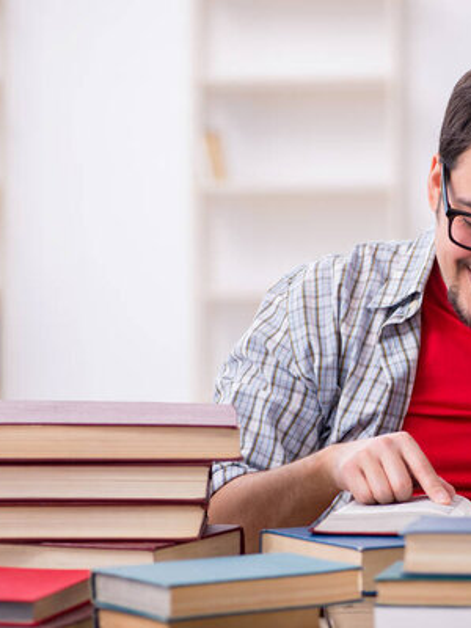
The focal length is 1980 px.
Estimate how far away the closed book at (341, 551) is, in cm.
188.5
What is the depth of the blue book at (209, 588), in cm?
175.1
